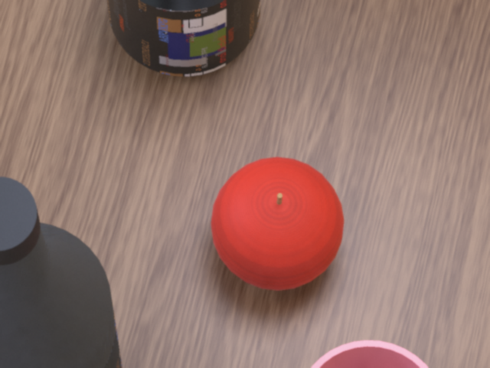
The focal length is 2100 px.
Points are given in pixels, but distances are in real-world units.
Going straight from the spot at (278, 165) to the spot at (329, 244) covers 48 millimeters.
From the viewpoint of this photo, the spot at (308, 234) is 1051 millimeters away.
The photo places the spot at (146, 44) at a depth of 1108 millimeters.
